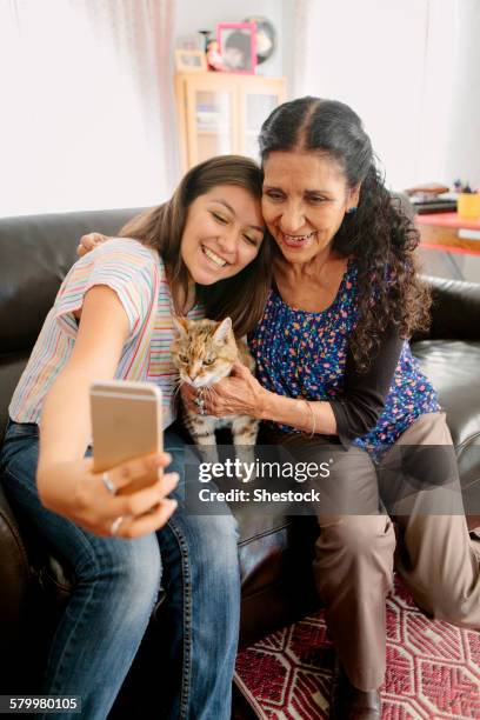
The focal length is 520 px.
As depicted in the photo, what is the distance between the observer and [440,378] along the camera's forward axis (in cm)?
155

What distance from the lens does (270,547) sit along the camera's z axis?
1.09m

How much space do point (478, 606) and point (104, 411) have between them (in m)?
1.00

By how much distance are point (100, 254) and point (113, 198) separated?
2914 mm

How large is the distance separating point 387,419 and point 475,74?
277cm

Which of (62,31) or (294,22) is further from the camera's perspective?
(294,22)

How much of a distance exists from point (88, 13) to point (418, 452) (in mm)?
3366

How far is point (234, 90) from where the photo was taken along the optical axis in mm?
3641

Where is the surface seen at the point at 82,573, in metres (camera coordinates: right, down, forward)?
(-0.26, 0.35, 0.85)

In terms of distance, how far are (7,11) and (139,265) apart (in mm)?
3007

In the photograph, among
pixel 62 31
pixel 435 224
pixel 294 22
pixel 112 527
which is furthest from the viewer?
pixel 294 22

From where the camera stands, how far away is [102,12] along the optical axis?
10.7 ft

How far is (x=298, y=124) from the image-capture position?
1.02 m

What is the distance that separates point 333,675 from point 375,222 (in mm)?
1000

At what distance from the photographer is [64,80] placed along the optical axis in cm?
327

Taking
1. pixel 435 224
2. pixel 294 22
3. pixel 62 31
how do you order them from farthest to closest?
pixel 294 22
pixel 62 31
pixel 435 224

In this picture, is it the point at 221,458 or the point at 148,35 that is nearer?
the point at 221,458

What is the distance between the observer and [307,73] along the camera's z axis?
3871 mm

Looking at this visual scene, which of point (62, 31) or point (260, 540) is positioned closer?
point (260, 540)

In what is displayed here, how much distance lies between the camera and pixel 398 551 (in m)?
1.18

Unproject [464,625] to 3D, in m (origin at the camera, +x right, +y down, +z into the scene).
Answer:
(0.49, 0.58, 1.15)

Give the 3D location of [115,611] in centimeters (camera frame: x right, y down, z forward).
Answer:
(-20, 40, 83)

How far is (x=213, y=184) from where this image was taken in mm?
1097
